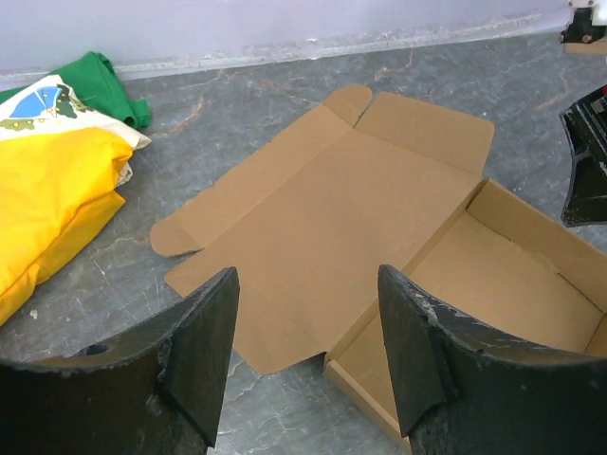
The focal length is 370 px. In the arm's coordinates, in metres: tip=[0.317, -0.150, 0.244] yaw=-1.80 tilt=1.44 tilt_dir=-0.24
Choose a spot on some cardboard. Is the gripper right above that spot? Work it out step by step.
Cardboard: at (365, 185)
Where the gripper would land: (293, 377)
Offset right in the picture ≈ 0.079 m
Offset up in the picture ≈ 0.202 m
Picture right, in the arm's axes = (cos(yaw), sin(yaw)) = (cos(-1.80), sin(-1.80)) = (-0.227, -0.974)
Picture up, in the arm's axes = (-sin(yaw), cos(yaw)) = (0.974, -0.227)
Move = offset right * picture right + offset up * picture up = 0.079 * (-0.227, -0.974) + 0.202 * (0.974, -0.227) = (0.179, -0.123) m
Goal = tip + move = (0.317, -0.150) + (0.179, -0.123) = (0.496, -0.273) m
Distance to move = sqrt(0.179^2 + (-0.123)^2) = 0.217 m
Lined up (within 0.02 m)? 0.217 >= 0.02, so no
